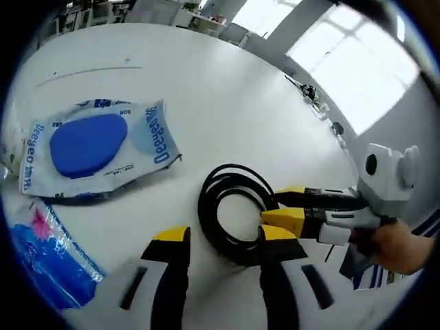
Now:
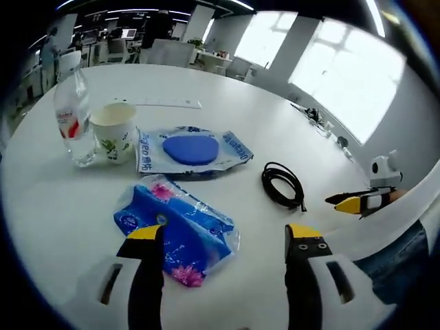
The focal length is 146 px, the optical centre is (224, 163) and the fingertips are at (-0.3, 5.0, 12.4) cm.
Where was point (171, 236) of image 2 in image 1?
out of view
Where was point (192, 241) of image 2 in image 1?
out of view
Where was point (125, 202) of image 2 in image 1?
out of view
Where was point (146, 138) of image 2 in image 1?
[38, 133]
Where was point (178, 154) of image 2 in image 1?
[60, 157]
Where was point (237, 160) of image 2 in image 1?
[146, 165]
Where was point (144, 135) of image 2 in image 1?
[36, 129]
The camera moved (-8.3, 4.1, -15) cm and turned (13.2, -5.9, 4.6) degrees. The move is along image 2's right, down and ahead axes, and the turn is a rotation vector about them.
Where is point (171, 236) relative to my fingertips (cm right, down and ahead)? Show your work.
Same point in image 1: out of view, so can't triangulate
Depth by eye ≈ 14.6 cm
Right of the camera ≈ -6.2 cm
Down from the camera ≈ 8.5 cm
Offset = (right, down, depth) − fingertips = (-6.2, 8.5, 14.6) − (-0.3, 5.0, 12.4) = (-5.9, 3.5, 2.2) cm
If I closed now, would that point be between the fingertips? no
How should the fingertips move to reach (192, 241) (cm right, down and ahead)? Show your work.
Same point in image 1: out of view, so can't triangulate
Depth by eye ≈ 14.4 cm
Right of the camera ≈ -3.6 cm
Down from the camera ≈ 8.8 cm
Offset = (right, down, depth) − fingertips = (-3.6, 8.8, 14.4) − (-0.3, 5.0, 12.4) = (-3.3, 3.8, 2.0) cm
If I closed now, would that point be between the fingertips? no
